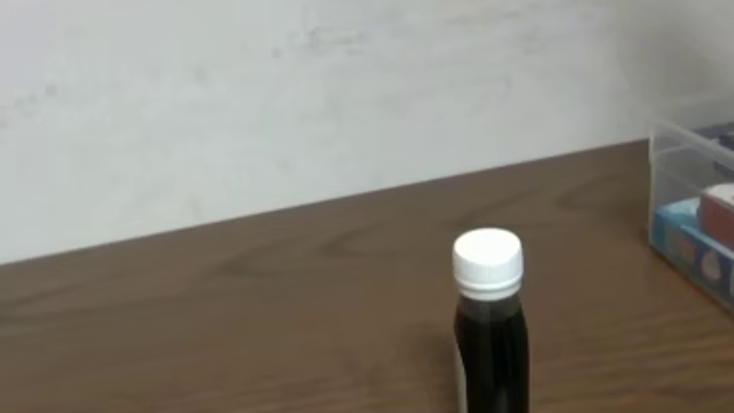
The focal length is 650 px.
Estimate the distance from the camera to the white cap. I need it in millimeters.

278 millimetres

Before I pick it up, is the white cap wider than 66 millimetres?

no

